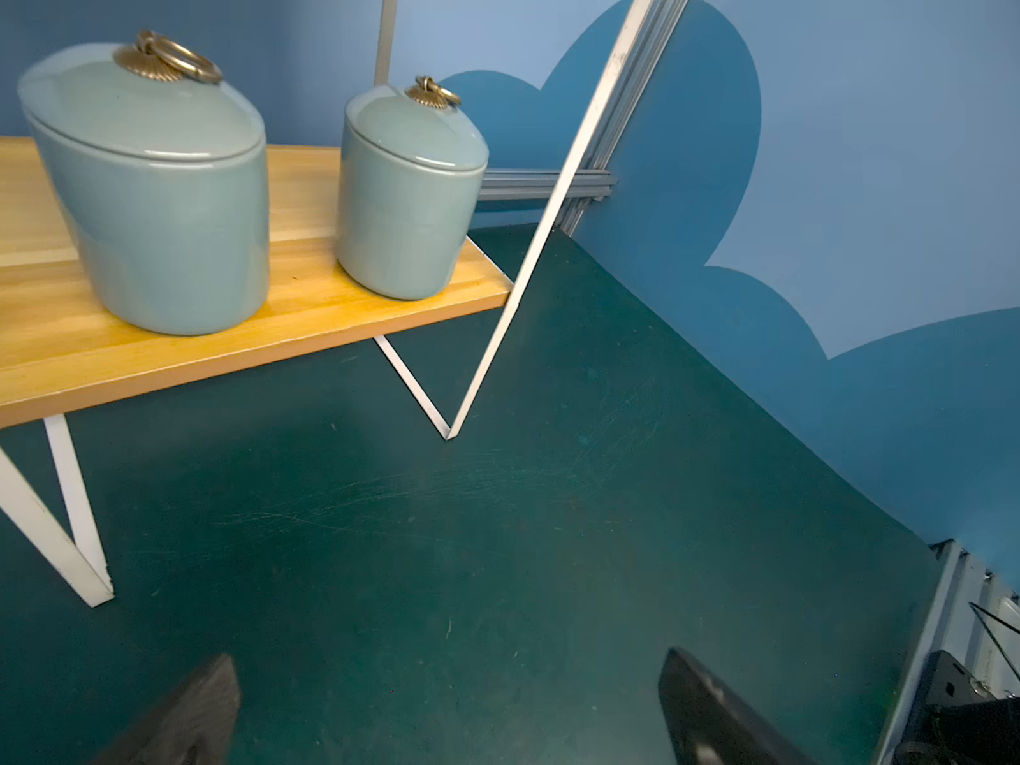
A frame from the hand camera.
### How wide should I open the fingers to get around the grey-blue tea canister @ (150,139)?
The grey-blue tea canister @ (150,139): about 3.0 in.

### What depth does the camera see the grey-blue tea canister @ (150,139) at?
Close to 5.5 in.

